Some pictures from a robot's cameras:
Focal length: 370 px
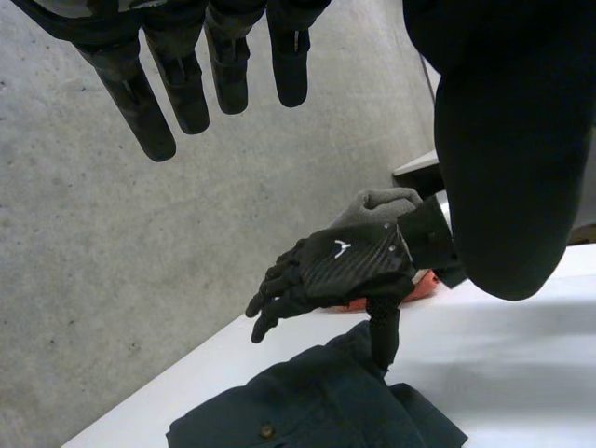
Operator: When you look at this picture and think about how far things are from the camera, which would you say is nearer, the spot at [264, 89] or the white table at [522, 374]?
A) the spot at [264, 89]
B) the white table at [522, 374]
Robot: B)
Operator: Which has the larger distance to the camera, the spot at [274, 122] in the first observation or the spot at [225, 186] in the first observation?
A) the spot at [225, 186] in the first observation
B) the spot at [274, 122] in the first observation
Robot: B)
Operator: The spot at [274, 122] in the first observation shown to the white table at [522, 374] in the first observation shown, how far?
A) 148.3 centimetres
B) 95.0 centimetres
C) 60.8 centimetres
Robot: B)
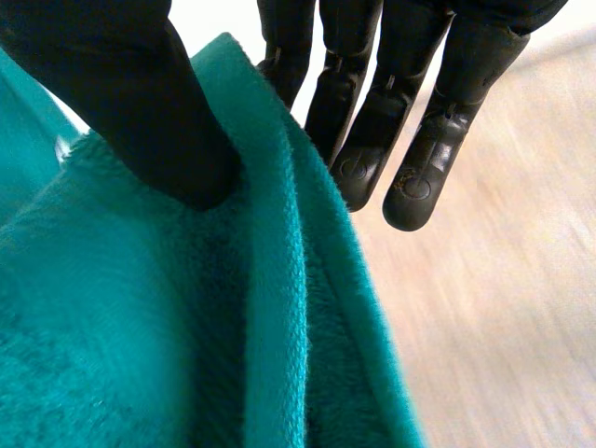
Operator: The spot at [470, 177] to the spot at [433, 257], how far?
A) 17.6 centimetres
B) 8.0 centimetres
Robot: A)
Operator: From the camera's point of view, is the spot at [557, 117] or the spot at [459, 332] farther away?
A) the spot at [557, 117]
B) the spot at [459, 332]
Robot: A)
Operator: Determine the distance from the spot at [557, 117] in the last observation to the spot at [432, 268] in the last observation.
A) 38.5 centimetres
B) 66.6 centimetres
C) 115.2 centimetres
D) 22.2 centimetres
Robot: A)
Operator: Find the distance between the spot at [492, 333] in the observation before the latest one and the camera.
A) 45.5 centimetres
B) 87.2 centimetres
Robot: A)
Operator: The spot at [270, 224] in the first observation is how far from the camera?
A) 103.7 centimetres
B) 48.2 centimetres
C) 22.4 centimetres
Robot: A)
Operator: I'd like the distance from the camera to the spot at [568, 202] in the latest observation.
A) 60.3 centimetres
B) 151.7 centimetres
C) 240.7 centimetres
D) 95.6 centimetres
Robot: A)
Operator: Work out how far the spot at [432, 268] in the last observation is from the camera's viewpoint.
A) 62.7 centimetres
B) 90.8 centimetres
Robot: A)
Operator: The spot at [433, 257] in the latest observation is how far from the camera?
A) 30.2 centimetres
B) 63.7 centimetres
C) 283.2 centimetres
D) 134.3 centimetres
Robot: B)
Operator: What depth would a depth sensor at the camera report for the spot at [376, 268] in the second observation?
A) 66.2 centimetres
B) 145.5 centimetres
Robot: A)
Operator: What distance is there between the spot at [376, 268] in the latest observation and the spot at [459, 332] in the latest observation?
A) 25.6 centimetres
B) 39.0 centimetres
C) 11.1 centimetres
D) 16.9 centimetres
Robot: D)
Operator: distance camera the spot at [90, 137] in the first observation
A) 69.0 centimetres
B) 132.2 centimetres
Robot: A)
